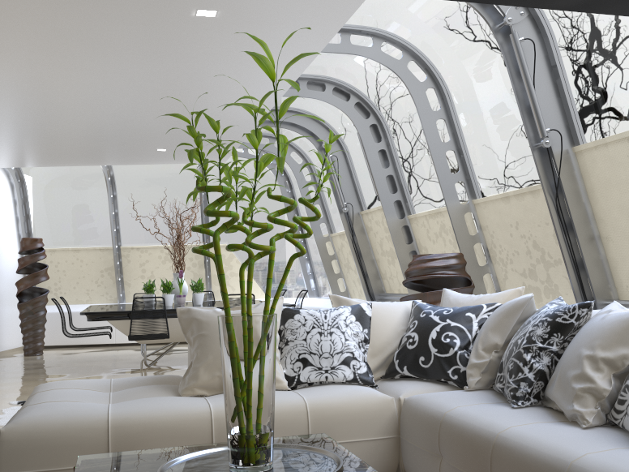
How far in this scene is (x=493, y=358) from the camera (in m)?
3.43

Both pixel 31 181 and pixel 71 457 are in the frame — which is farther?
pixel 31 181

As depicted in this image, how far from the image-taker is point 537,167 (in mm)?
5040

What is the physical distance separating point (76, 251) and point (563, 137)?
9.67 m

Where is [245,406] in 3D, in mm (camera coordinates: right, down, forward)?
(-227, 559, 2346)

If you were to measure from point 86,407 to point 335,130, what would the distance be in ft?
21.3

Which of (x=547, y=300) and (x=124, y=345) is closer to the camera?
(x=547, y=300)

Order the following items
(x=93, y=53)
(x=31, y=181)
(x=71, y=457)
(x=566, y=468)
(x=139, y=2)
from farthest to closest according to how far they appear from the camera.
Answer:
(x=31, y=181) → (x=93, y=53) → (x=139, y=2) → (x=71, y=457) → (x=566, y=468)

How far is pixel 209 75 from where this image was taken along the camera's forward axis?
6.50 metres

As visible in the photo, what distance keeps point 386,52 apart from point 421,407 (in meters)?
4.29

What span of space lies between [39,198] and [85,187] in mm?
820

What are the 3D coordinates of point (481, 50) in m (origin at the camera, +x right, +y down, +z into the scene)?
(1.34, -1.48, 5.77)

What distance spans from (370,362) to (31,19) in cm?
332

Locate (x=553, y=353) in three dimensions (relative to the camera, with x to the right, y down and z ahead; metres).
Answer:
(1.01, 0.50, 3.02)

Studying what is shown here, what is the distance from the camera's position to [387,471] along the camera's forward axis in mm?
3525

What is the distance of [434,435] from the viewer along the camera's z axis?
315cm

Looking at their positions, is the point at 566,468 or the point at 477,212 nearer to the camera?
the point at 566,468

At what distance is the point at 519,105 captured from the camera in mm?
5031

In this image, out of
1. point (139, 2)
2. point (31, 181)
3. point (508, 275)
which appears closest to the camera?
point (139, 2)

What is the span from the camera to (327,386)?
374 cm

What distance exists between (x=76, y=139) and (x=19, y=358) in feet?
12.1

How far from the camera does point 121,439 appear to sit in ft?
10.5

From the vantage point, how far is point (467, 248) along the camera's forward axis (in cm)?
655
